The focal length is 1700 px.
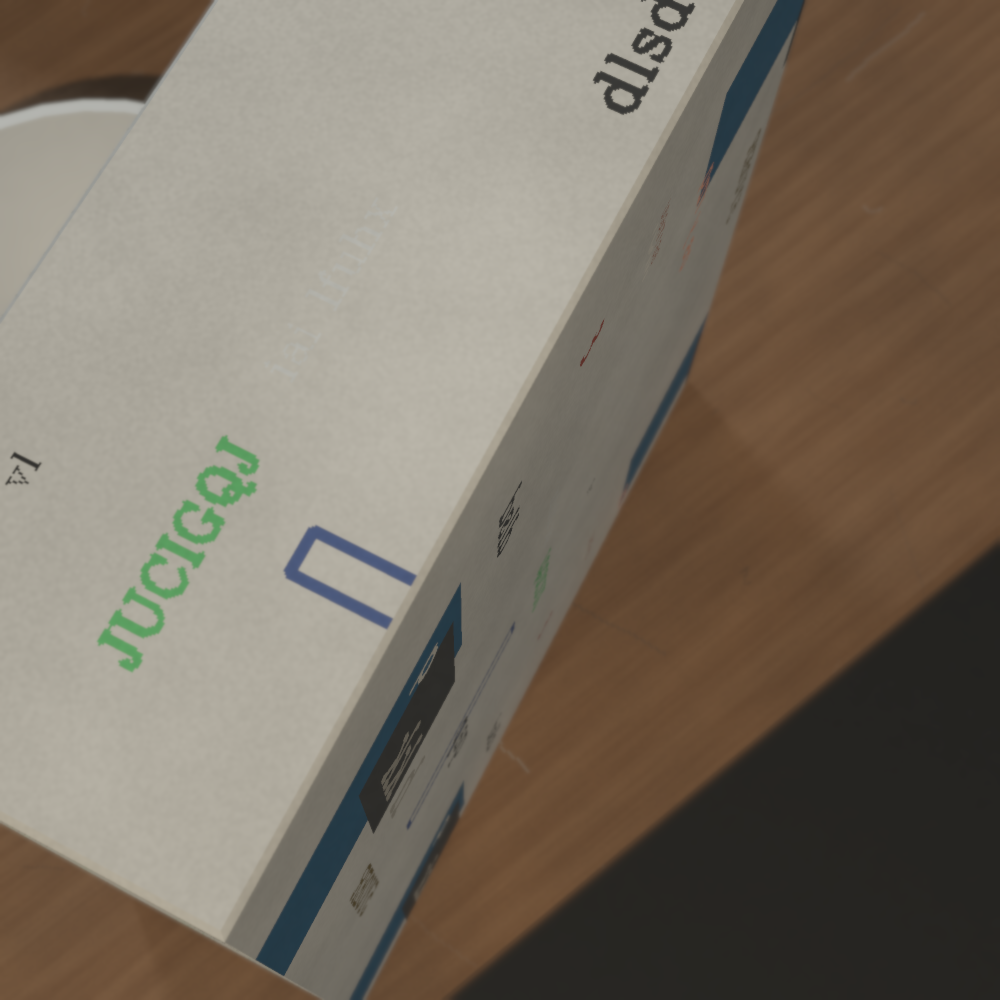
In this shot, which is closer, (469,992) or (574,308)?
(574,308)

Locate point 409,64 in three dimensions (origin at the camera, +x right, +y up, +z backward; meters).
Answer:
(-0.011, 0.052, -0.201)

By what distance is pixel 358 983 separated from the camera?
333mm

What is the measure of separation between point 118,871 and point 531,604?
14.5cm

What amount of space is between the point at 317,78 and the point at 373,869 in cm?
12.5

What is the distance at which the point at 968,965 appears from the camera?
124.1 cm

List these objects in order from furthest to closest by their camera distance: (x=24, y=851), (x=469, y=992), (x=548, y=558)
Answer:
(x=469, y=992) > (x=24, y=851) > (x=548, y=558)

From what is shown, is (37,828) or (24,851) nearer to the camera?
(37,828)

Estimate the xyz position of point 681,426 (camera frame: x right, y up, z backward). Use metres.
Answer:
(0.044, 0.018, -0.413)

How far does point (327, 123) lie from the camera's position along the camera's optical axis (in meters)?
0.198

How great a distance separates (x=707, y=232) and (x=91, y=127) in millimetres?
170

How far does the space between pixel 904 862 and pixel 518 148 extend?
1.151 meters

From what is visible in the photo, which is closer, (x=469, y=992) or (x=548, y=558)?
(x=548, y=558)

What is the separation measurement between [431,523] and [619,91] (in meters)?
0.058

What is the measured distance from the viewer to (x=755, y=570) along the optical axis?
0.401 m

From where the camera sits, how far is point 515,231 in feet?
0.637

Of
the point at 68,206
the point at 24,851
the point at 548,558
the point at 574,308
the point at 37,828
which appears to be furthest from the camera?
the point at 68,206

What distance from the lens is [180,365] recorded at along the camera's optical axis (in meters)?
0.188

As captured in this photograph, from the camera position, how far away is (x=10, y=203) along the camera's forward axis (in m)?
0.404

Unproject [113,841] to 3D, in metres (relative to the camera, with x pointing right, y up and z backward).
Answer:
(-0.039, -0.034, -0.171)

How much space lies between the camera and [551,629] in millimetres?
378

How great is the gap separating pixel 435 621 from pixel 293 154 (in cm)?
5.7

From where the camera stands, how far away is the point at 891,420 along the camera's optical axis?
16.32 inches
